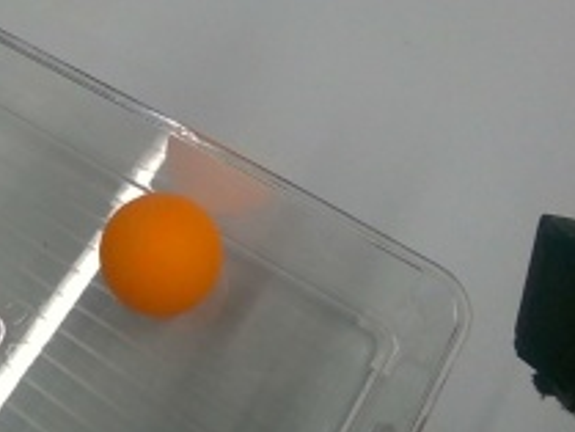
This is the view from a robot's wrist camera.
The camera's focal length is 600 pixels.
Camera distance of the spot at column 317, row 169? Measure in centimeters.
23.5cm
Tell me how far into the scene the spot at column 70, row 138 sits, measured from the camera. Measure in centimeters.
23.4cm
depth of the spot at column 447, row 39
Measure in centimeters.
25.2cm
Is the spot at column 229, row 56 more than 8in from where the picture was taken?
yes
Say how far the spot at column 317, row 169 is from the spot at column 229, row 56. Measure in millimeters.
62mm
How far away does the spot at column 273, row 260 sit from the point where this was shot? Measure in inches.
8.8in
